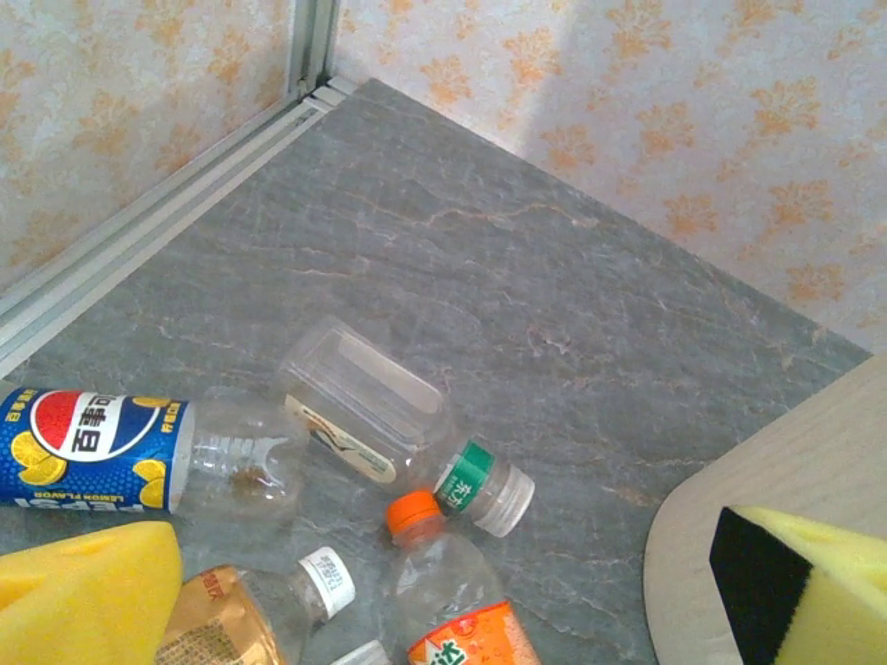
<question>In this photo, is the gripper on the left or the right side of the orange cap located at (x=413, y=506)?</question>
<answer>Right.</answer>
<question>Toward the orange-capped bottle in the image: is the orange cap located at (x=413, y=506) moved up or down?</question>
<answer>Down.</answer>
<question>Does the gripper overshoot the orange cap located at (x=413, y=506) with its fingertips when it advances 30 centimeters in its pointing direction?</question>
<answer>Yes.</answer>
